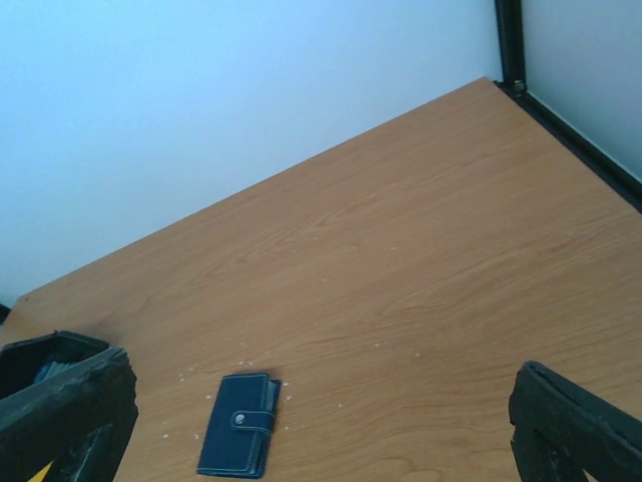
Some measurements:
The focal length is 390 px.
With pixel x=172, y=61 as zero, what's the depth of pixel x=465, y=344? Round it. around -21 centimetres
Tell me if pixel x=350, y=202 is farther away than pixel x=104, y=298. no
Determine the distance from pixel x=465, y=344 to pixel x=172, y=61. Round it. around 58 centimetres
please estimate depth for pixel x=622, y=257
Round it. around 39 centimetres
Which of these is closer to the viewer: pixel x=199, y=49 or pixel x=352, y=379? pixel x=352, y=379
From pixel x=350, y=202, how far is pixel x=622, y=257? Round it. around 35 centimetres
